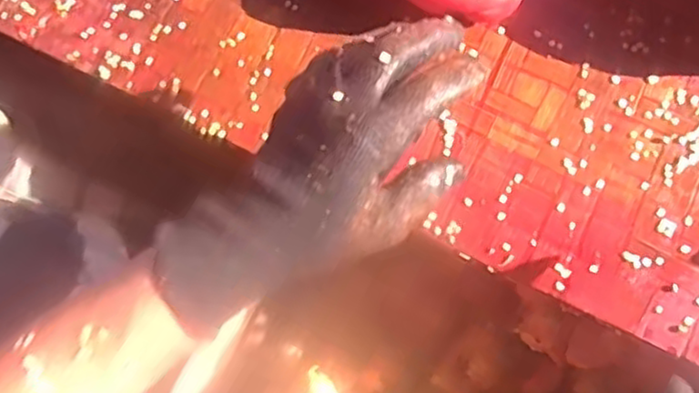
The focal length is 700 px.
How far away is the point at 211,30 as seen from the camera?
490 millimetres

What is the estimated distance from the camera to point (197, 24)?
49.4cm

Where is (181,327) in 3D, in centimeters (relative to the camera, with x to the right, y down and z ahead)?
(-7.0, 5.6, 32.4)

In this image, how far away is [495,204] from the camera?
1.394 feet

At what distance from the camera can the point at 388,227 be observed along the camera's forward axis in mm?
325

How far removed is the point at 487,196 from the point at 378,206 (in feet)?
0.425

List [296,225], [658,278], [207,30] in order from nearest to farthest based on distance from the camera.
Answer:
[296,225] < [658,278] < [207,30]

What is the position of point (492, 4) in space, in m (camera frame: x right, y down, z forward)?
(0.089, -0.119, 0.417)

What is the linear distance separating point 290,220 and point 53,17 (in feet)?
0.983

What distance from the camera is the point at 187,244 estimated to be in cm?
32.6

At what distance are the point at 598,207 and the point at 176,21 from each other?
310 mm

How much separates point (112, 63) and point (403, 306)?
28.9 cm

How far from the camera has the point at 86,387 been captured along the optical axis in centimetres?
31.3

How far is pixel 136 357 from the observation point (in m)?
0.319

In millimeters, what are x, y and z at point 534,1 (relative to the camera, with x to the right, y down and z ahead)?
(124, -130, 446)

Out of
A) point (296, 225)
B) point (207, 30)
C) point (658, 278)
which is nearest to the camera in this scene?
point (296, 225)

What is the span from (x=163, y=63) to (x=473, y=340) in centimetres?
32.3

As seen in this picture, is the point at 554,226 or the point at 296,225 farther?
the point at 554,226

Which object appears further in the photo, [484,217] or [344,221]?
[484,217]

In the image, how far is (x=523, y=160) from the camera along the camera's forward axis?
42.8 centimetres

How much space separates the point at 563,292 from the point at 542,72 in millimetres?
141

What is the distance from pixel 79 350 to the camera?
310 millimetres

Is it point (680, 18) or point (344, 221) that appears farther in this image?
point (680, 18)
